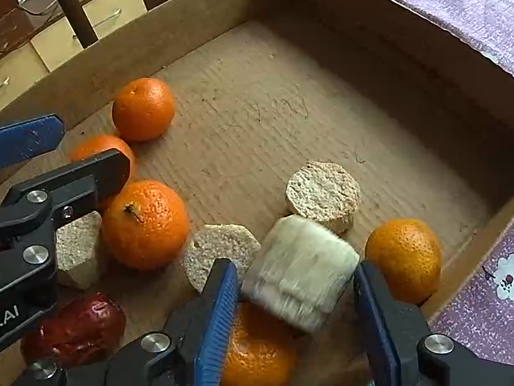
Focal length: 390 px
- I'm curious how wide the pale cylinder is.
- 30 mm
- How far back from the lens is the pale cylinder?
- 118 mm
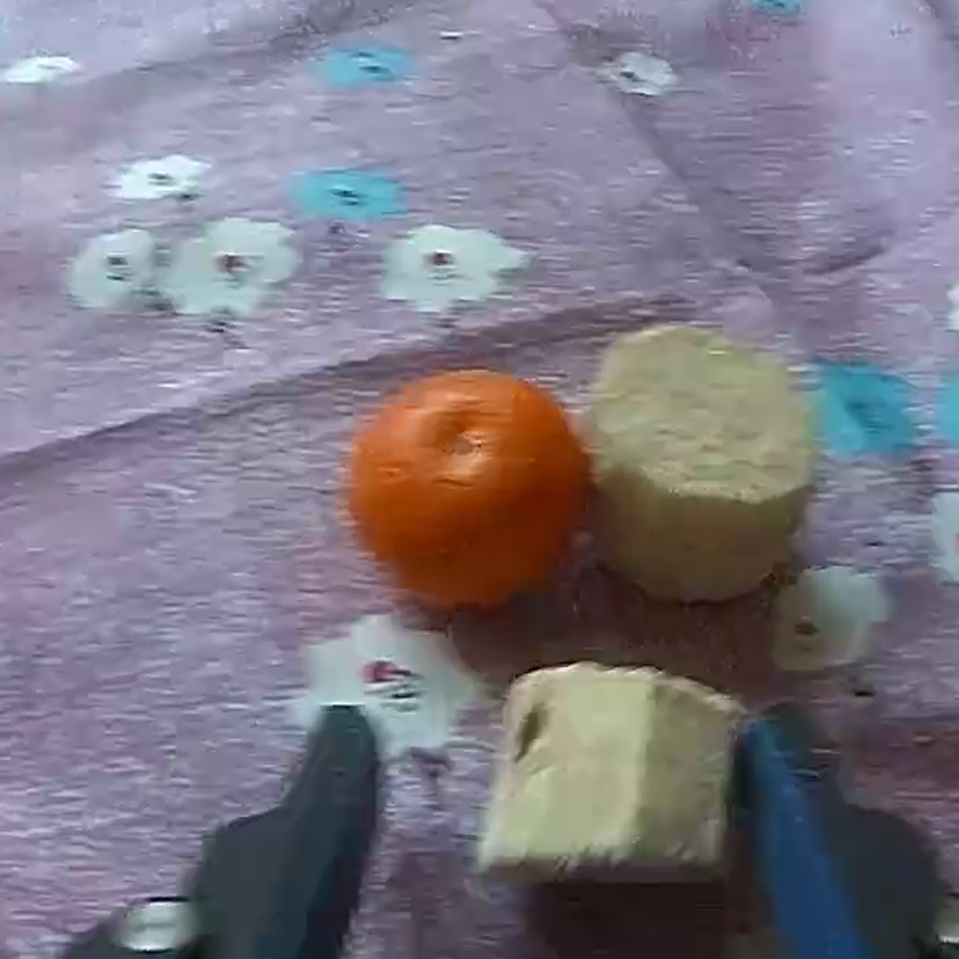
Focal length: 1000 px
- I'm curious how wide the pale block is.
- 28 mm
- How far back from the lens is the pale block?
- 104 mm
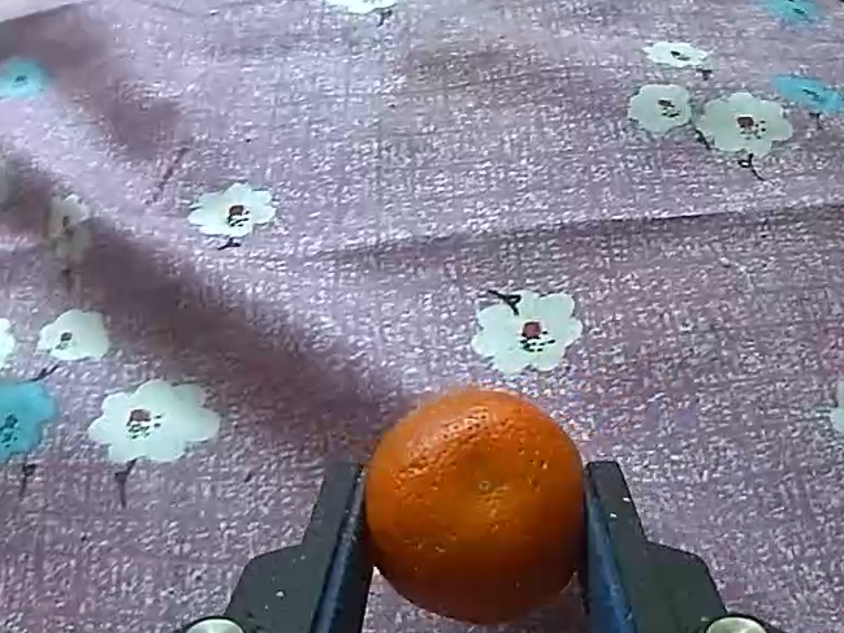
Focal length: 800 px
- I'm curious how wide the orange mandarin is.
- 31 mm
- How far back from the lens is the purple flowered tablecloth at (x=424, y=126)?
- 213 mm
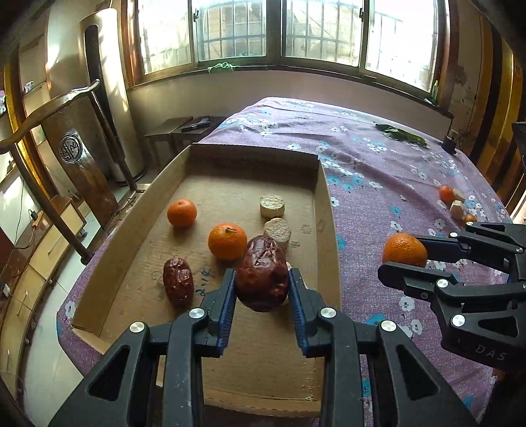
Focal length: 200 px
- I'm curious how wide the large wrinkled red date is.
- 28 mm
- How far back from the lens is the large wrinkled red date?
- 102 mm
